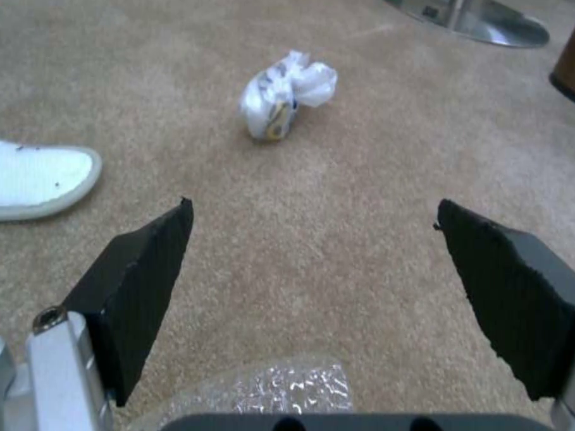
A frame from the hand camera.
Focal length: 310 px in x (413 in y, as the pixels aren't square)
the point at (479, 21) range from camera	93.2 centimeters
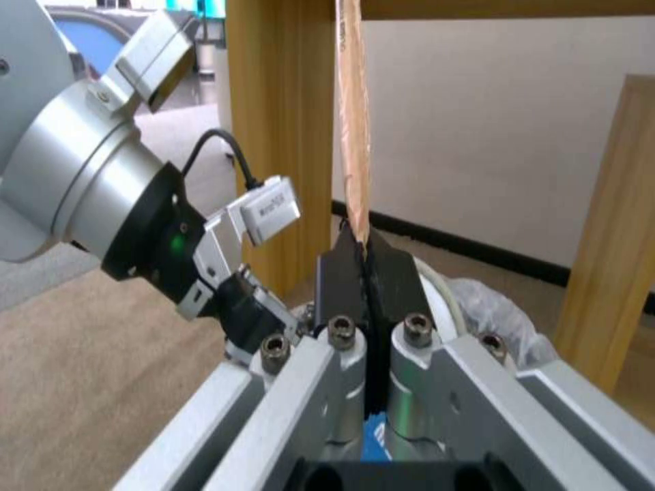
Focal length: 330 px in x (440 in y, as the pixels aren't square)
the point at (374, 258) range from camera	12.5 centimeters
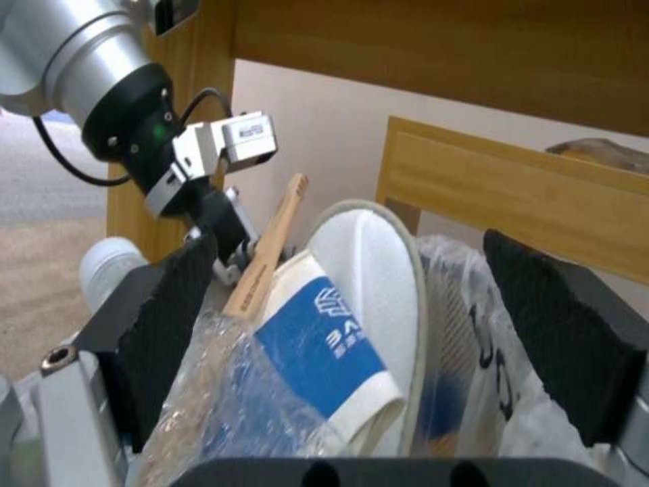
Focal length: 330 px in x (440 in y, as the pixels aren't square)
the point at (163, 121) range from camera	22.5 centimeters
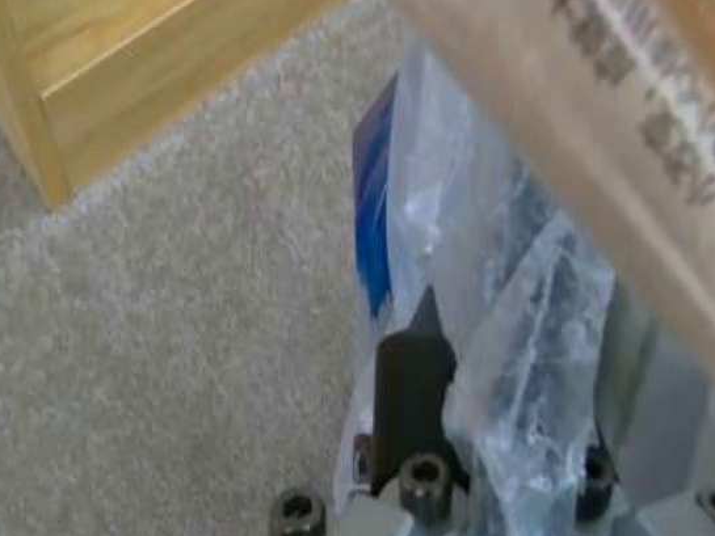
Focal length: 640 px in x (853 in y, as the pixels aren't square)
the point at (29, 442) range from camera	40.4 centimeters
